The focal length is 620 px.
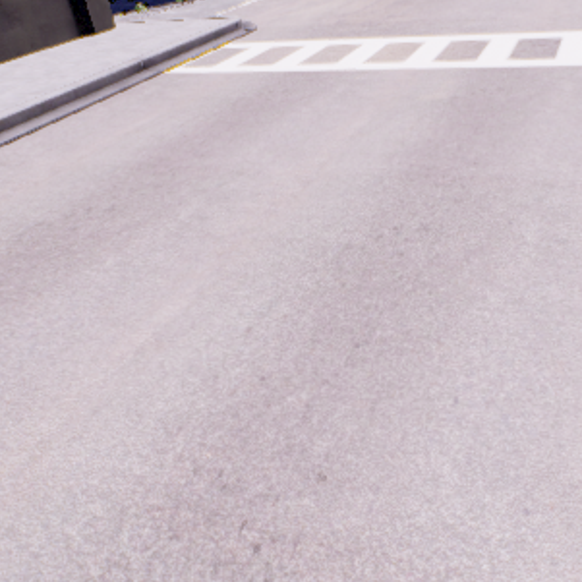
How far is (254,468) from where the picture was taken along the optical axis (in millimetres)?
3672

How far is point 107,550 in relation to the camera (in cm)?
335

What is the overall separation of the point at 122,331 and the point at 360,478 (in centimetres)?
261

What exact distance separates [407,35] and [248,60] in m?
3.65

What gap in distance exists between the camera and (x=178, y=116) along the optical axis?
35.4 feet

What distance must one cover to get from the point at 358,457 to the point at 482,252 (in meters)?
2.66

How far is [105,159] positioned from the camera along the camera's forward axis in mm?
9319

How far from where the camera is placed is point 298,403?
13.5 ft

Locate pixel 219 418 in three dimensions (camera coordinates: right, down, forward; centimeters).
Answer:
(-45, 86, 412)

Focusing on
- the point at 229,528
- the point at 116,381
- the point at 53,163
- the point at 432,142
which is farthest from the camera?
the point at 53,163

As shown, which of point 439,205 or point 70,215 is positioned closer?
point 439,205

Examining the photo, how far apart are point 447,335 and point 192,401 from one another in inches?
74.8

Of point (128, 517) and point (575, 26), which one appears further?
point (575, 26)

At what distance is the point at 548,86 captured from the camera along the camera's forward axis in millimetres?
9637

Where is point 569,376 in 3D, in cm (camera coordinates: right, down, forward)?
(186, 57, 390)

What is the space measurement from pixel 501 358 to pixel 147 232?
417cm

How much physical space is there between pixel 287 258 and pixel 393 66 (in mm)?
7489

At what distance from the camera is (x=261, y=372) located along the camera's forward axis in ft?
14.7

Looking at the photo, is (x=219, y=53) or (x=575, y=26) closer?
(x=575, y=26)

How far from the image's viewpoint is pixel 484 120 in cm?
860

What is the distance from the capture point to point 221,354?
4.74m

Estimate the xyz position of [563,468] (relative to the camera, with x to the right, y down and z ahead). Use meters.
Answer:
(1.54, 1.01, 3.26)

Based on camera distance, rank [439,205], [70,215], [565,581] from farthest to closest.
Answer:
[70,215], [439,205], [565,581]
